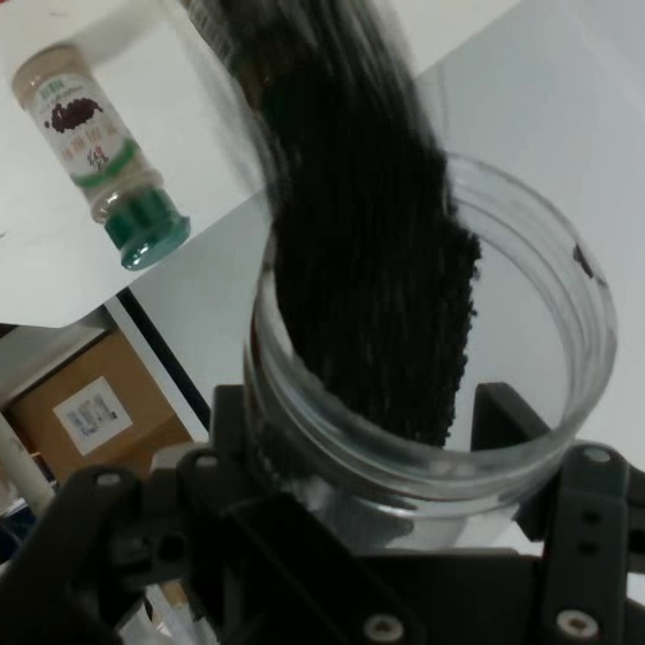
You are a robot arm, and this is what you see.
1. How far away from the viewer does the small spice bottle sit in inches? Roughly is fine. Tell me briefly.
About 14 in.
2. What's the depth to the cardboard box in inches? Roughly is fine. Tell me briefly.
The cardboard box sits about 53 in away.
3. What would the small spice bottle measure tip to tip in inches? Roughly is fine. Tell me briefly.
4 in or so.
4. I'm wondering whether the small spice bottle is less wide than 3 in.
Yes.
